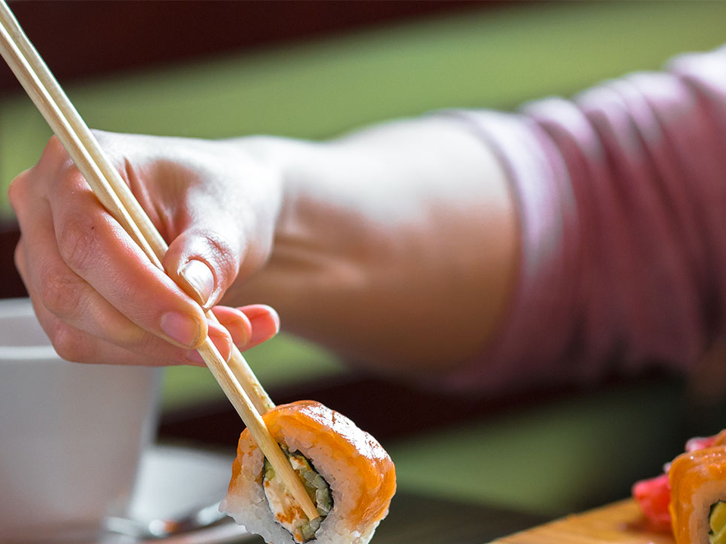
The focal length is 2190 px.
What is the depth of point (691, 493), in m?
0.718
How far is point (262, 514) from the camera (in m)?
0.681
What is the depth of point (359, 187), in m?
1.011
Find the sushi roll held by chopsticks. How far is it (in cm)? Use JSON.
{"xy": [324, 479], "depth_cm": 67.2}
